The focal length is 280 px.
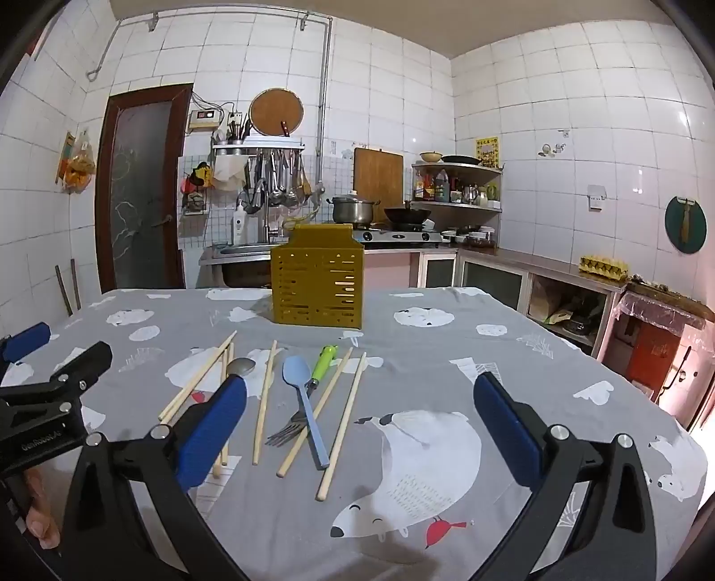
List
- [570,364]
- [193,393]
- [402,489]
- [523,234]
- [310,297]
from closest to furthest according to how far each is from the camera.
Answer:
[402,489] < [193,393] < [570,364] < [310,297] < [523,234]

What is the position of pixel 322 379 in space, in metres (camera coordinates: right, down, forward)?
(-0.041, 0.098, 0.300)

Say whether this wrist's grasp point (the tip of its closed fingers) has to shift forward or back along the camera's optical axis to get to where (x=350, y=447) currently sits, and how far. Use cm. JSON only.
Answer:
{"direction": "forward", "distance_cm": 7.4}

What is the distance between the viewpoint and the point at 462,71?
6.187 ft

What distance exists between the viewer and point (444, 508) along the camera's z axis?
0.456 ft

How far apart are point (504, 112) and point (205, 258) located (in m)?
2.39

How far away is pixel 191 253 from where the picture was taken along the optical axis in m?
1.50

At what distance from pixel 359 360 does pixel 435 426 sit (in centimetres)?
14.0

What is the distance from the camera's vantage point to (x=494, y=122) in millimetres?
1786

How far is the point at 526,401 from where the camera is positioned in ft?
0.81

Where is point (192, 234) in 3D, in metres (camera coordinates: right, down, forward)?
(-1.038, -0.369, 1.471)

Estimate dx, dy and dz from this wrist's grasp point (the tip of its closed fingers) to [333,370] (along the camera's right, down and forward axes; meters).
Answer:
(-0.031, 0.056, 0.192)

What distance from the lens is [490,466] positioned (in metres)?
0.17

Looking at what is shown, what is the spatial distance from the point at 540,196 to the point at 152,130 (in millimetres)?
2706

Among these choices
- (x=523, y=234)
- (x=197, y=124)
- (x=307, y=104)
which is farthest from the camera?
(x=523, y=234)

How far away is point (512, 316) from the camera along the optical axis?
1.656 feet

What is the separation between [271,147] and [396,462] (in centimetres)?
176.3

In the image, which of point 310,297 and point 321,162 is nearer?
point 310,297

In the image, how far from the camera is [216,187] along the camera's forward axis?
1.36 m

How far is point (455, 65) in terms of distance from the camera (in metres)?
1.93

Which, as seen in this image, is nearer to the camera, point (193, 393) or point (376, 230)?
point (193, 393)

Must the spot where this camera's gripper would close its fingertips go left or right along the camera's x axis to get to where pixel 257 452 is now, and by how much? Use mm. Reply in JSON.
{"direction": "left", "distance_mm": 83}

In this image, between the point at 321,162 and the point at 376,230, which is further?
the point at 321,162

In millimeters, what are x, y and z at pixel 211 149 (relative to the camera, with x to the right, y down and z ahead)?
(-911, -891, 1364)

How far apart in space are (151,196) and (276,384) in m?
1.72

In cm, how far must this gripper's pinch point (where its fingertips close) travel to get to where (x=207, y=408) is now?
7.4

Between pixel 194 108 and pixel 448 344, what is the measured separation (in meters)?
1.91
